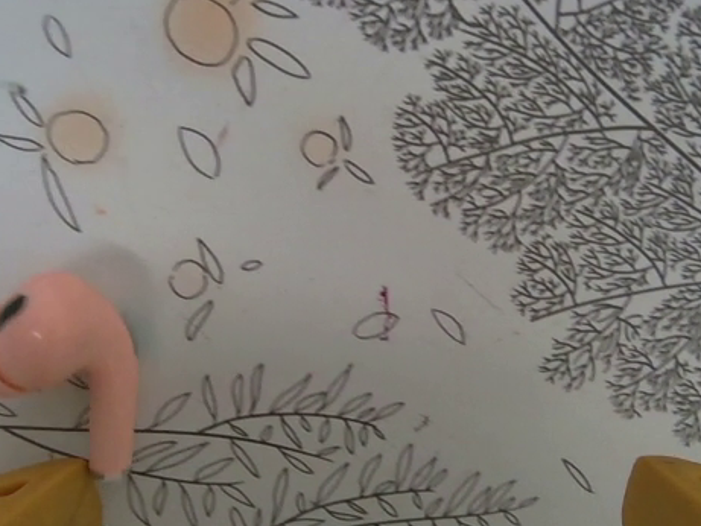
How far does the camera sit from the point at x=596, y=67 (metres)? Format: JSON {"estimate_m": 0.10}
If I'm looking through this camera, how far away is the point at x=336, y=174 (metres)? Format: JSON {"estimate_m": 0.09}
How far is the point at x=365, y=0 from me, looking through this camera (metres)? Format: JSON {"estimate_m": 0.09}
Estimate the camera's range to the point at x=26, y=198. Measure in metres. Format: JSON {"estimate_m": 0.09}
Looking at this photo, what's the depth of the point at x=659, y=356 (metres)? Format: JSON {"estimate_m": 0.10}
